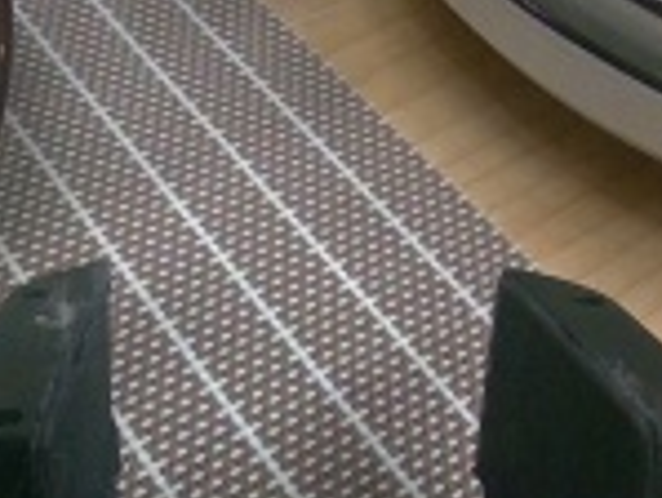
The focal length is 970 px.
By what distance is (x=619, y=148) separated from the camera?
6.38 inches

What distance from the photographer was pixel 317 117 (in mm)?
156

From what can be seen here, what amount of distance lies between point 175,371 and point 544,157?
0.070 meters

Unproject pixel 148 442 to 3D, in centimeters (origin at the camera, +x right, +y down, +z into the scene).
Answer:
(-2.3, 2.4, 11.6)

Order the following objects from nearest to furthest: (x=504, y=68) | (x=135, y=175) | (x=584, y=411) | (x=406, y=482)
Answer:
(x=584, y=411) → (x=406, y=482) → (x=135, y=175) → (x=504, y=68)

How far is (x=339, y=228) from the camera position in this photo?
142 millimetres

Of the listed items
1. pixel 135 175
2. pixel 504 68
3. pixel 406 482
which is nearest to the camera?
pixel 406 482

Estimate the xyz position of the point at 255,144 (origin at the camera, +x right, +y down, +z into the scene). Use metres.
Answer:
(-0.012, -0.016, 0.151)

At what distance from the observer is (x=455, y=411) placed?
0.414ft

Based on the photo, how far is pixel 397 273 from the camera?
139 mm

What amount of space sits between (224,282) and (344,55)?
0.053 meters

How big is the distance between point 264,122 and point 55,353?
8.3 centimetres

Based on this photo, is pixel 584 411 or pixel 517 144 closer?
pixel 584 411

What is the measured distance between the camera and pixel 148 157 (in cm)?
14.6

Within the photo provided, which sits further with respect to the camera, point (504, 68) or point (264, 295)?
point (504, 68)

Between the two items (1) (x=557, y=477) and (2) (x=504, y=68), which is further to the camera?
(2) (x=504, y=68)

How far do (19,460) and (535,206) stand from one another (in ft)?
0.337

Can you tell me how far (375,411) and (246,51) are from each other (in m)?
0.070

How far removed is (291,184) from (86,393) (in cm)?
6.9

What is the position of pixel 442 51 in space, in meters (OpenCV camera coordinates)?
(0.018, -0.034, 0.171)

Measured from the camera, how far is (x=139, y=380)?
12.1 cm

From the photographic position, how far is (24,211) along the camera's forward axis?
13.6cm

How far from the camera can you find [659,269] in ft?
0.484
